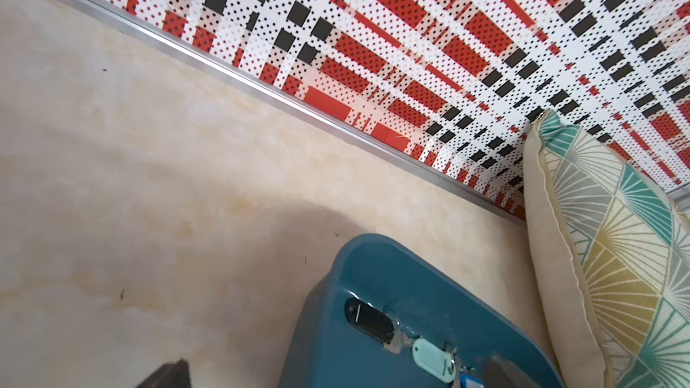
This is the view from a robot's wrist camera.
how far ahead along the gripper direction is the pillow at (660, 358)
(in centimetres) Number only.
13.6
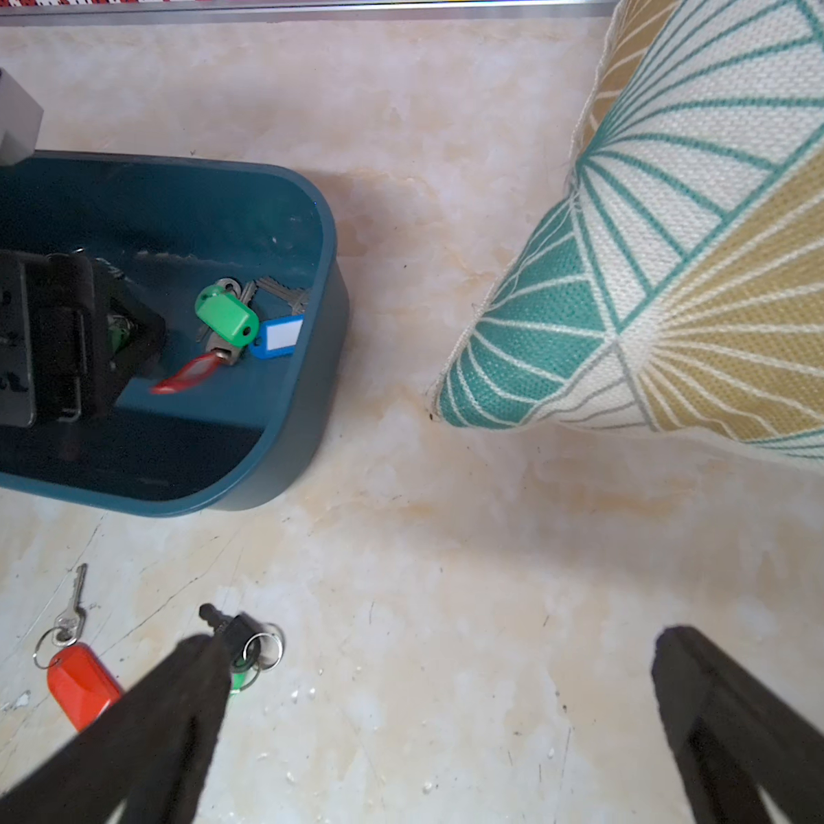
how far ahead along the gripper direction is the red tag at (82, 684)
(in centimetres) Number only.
7.8
